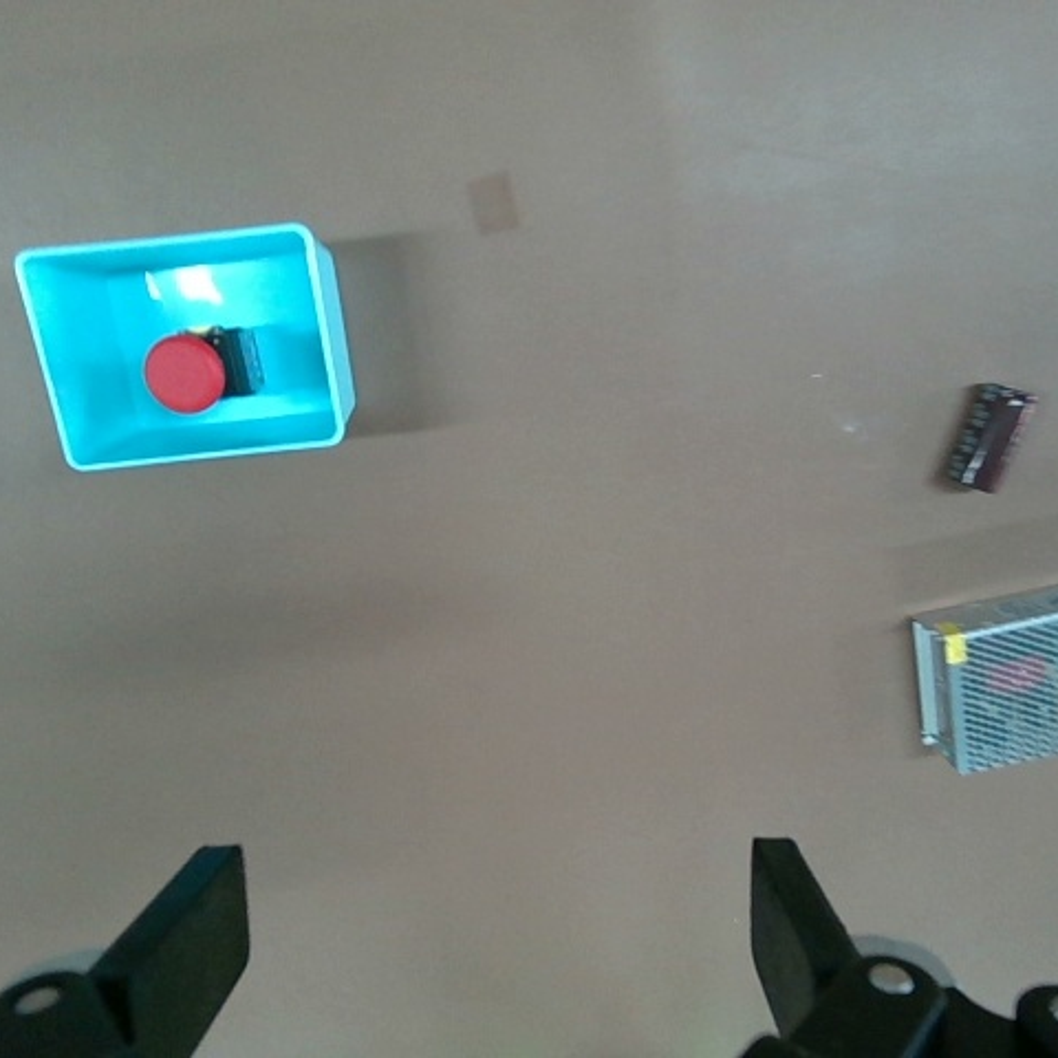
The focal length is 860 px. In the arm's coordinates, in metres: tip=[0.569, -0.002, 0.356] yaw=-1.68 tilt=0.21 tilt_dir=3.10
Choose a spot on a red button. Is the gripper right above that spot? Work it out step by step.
Red button: pixel (186, 375)
Spot straight below the gripper: (530, 463)
Error right in the image ≈ -0.166 m
Error up in the image ≈ 0.064 m
Image right, in the arm's axes = (cos(yaw), sin(yaw)) = (cos(-1.68), sin(-1.68)) = (-0.109, -0.994)
Image up, in the arm's axes = (-sin(yaw), cos(yaw)) = (0.994, -0.109)
Move = error right × image right + error up × image up = -0.166 × (-0.109, -0.994) + 0.064 × (0.994, -0.109) = (0.082, 0.158) m
Target = tip + move = (0.569, -0.002) + (0.082, 0.158) = (0.651, 0.156) m
Distance to move = √(0.082² + 0.158²) = 0.178 m
Lined up (within 0.02 m)? 0.178 ≥ 0.02, so no
